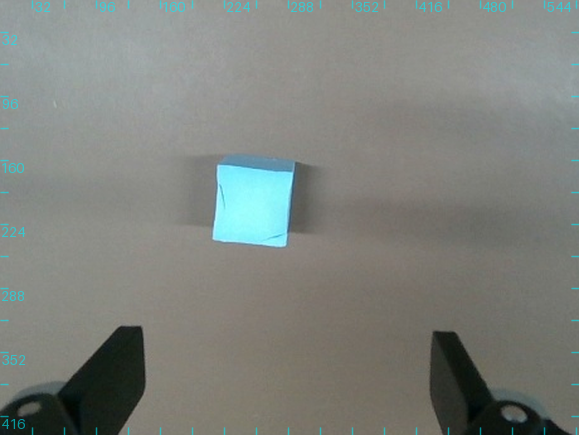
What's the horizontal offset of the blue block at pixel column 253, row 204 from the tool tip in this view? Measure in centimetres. 4.1 cm left
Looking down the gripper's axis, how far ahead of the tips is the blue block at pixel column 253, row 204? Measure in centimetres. 22.0 cm
